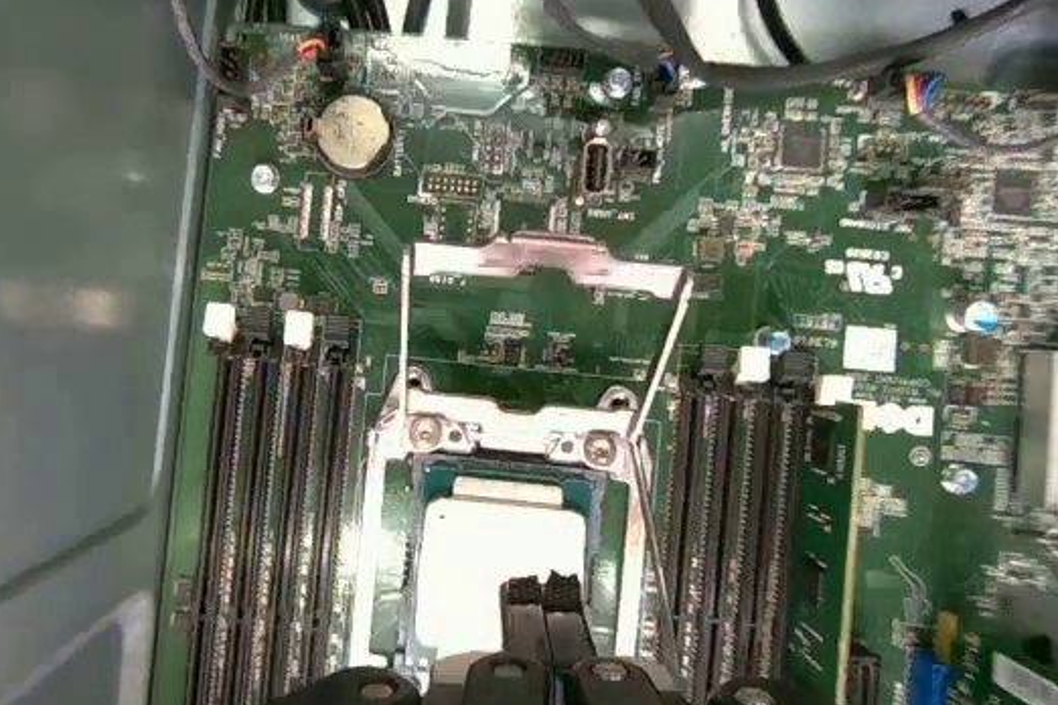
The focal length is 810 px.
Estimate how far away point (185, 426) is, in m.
0.219
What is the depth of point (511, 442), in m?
0.211
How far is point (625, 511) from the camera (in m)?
0.214
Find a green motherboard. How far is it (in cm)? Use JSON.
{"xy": [515, 286], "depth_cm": 21.7}
